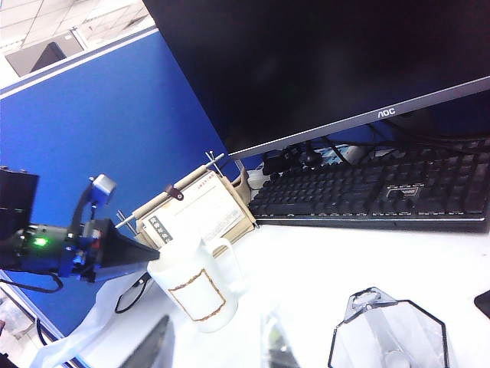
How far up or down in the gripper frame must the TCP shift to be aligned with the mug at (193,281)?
Down by 0.27 m
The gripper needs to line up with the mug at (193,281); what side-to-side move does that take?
Left by 0.07 m
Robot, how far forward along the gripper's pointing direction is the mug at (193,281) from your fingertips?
About 0.26 m
